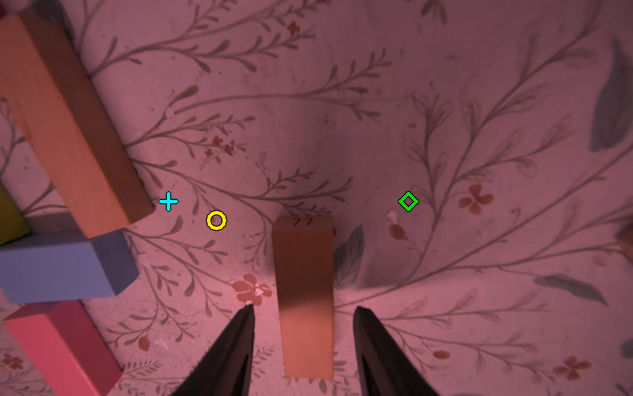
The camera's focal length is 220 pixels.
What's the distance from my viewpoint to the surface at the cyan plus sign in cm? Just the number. 10.4
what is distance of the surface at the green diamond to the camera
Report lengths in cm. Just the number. 9.4
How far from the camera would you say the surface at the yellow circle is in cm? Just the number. 10.5
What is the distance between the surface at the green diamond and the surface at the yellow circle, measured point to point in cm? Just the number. 8.7
